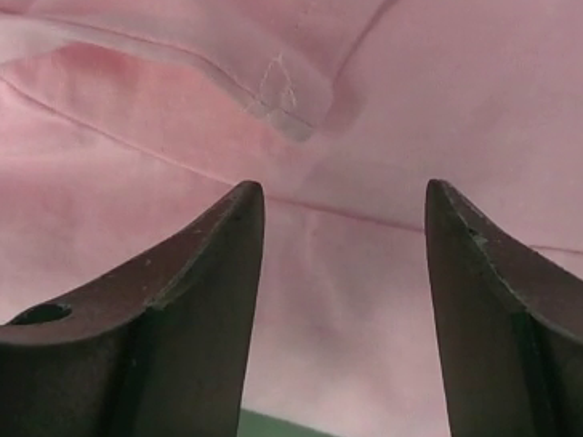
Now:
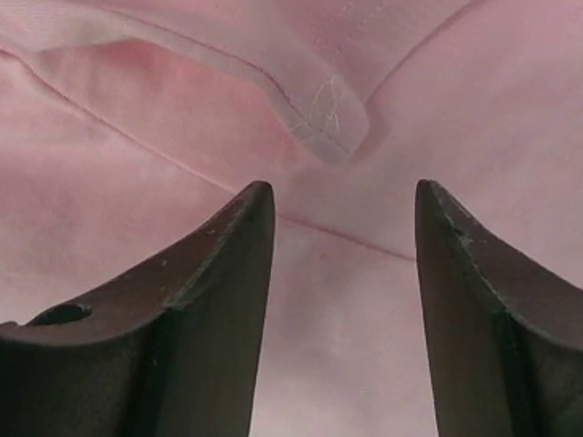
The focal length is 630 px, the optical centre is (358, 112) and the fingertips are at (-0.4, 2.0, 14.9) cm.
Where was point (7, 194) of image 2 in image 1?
[14, 203]
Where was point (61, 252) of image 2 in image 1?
[64, 250]
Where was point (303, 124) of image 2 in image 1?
[256, 103]
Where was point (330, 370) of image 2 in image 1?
[336, 344]
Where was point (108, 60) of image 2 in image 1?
[81, 68]
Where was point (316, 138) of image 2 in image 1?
[274, 115]
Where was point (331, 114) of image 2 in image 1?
[285, 91]
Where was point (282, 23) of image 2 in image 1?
[224, 8]
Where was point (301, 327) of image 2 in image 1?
[300, 303]
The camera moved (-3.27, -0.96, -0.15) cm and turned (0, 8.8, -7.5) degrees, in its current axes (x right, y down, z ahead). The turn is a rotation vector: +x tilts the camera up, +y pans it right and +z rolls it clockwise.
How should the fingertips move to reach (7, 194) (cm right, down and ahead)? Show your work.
Match in image 1: (14, 203)
Lens distortion: small
Corrected for the turn = (14, 203) rotated by (0, -8.8, 7.5) degrees = (-134, 155)
Shift in x = -134 − 7 = -141 px
Pixels from centre = -134 − 358 = -492 px
Depth = (focal length × move right − pixels from centre × move ahead) / shift = (630 × (-3.27) − (-492) × (-0.15)) / (-141) = (-2060.1 − 73.8) / (-141) = -2133.9 / (-141) = 15.1 cm
Right of the camera = (x − centre x) × depth / focal length = (7 − 358) × 15.1 / 630 = -8.4 cm
Down from the camera = (y − centre y) × depth / focal length = (194 − 112) × 15.1 / 630 = 2.0 cm
Offset = (right, down, depth) − fingertips = (-8.4, 2.0, 15.1) − (-0.4, 2.0, 14.9) = (-8.0, 0.0, 0.2) cm
Would closing now pinch that exact spot? no
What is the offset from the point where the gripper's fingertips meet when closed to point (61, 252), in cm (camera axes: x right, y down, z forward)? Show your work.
Match in image 1: (64, 250)
Lens distortion: small
Corrected for the turn = (64, 250) rotated by (0, -8.8, 7.5) degrees = (-81, 213)
Shift in x = -81 − 61 = -142 px
Pixels from centre = -81 − 358 = -439 px
Depth = (focal length × move right − pixels from centre × move ahead) / shift = (630 × (-3.27) − (-439) × (-0.15)) / (-142) = (-2060.1 − 65.85) / (-142) = -2125.95 / (-142) = 15.0 cm
Right of the camera = (x − centre x) × depth / focal length = (61 − 358) × 15.0 / 630 = -7.1 cm
Down from the camera = (y − centre y) × depth / focal length = (252 − 112) × 15.0 / 630 = 3.3 cm
Offset = (right, down, depth) − fingertips = (-7.1, 3.3, 15.0) − (-0.4, 2.0, 14.9) = (-6.7, 1.3, 0.1) cm
Would closing now pinch that exact spot? no
